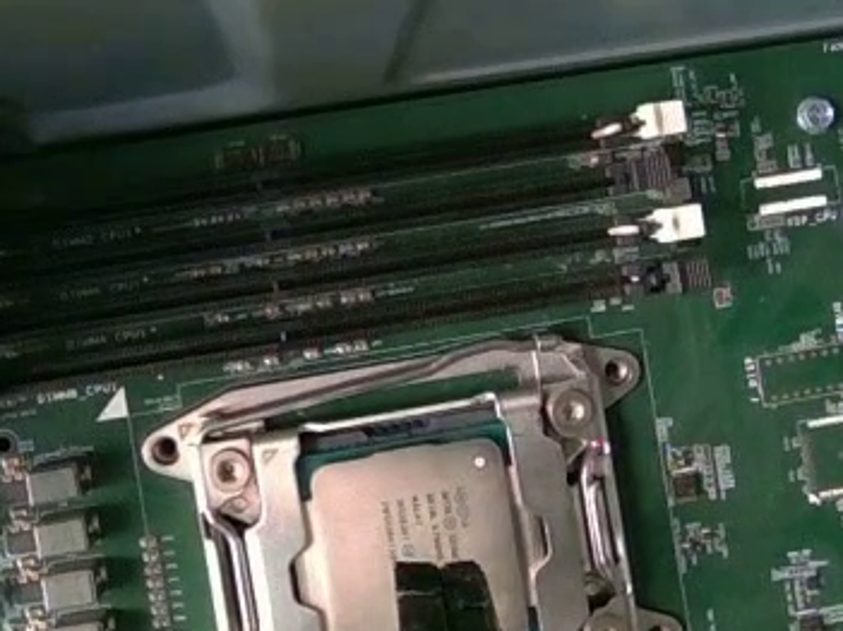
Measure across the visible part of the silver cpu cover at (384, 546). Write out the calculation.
Real span ≈ 8.3 cm
Endpoints: (213, 575), (621, 508)
Apparent span = √((621 − 213)² + (575 − 508)²) = 413 px
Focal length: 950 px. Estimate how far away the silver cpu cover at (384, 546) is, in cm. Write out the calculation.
Depth = focal length × real span ÷ apparent span = 950 × 8.3 ÷ 413 = 19.1 cm
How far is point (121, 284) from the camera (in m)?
0.192
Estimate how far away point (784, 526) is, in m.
0.200
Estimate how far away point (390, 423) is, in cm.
19.2
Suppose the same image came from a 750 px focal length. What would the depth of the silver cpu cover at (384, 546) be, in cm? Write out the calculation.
Depth = focal length × real span ÷ apparent span = 750 × 8.3 ÷ 413 = 15.1 cm
